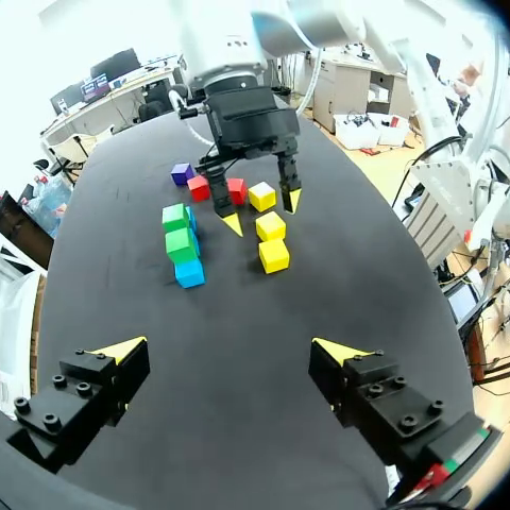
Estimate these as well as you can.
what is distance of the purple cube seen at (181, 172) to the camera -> I'd say 15.2 inches.
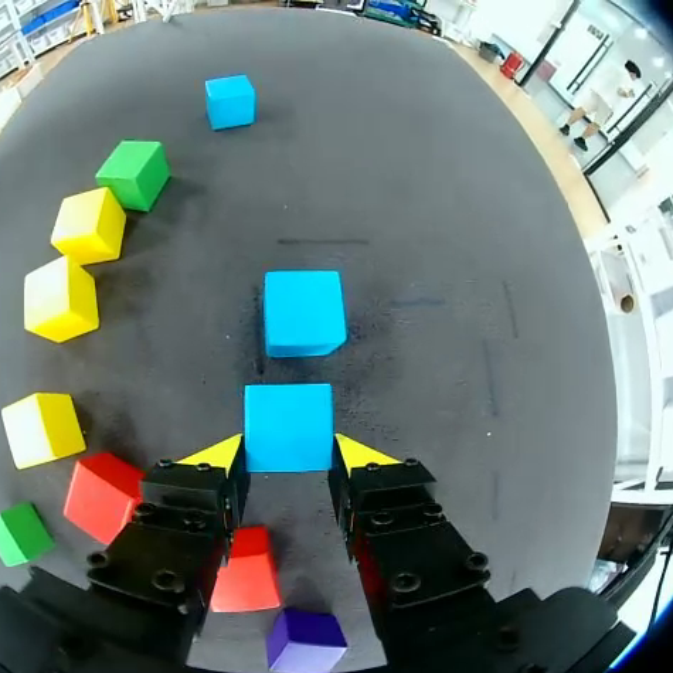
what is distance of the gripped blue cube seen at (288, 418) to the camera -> I'd say 3.7 inches.
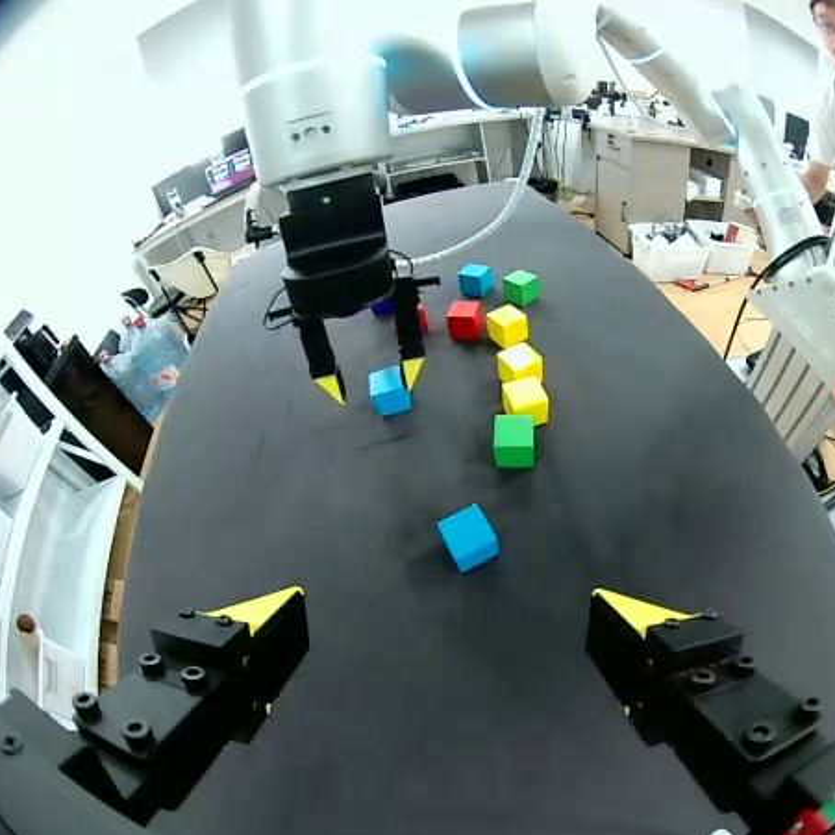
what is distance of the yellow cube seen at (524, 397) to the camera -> I'd say 12.1 inches.
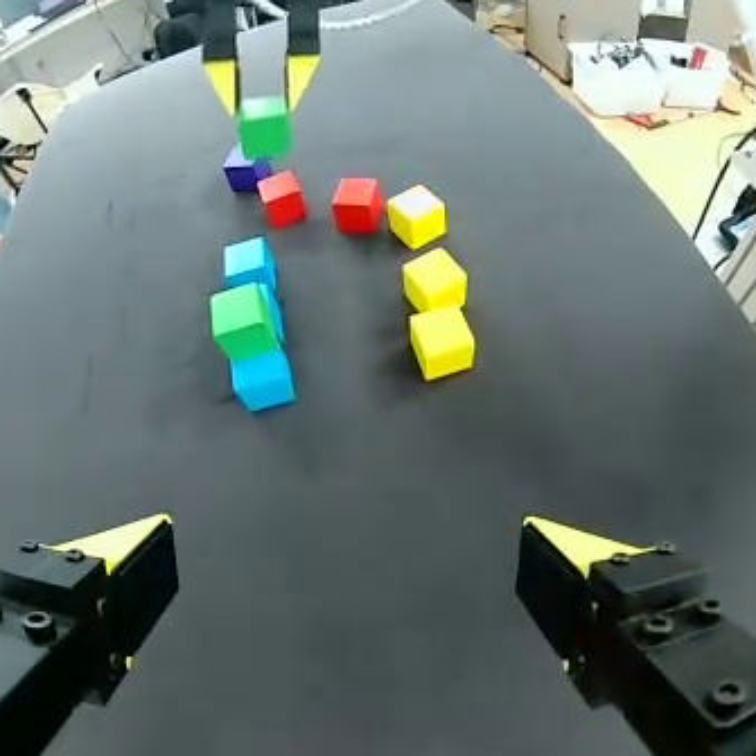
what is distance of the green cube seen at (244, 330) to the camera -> I'd say 10.2 inches.
